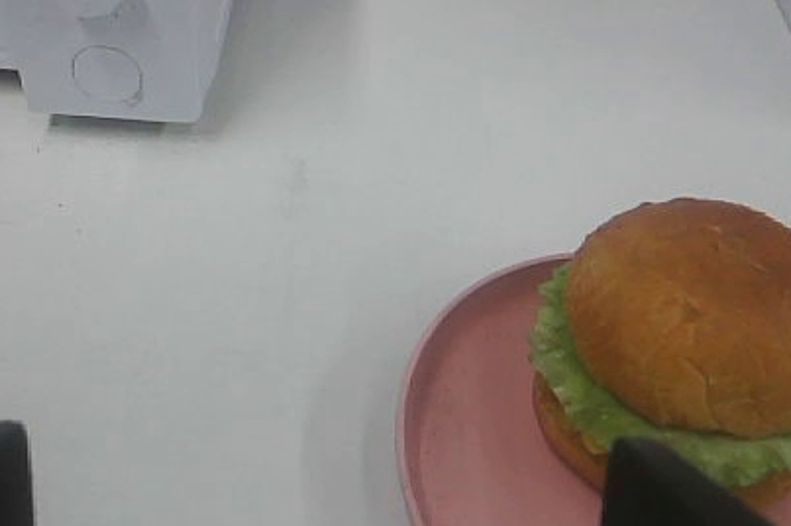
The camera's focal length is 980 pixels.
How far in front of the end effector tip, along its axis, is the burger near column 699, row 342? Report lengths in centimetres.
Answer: 19.4 centimetres.
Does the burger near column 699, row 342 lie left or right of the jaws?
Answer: Right.
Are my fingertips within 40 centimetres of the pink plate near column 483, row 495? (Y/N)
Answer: Y.
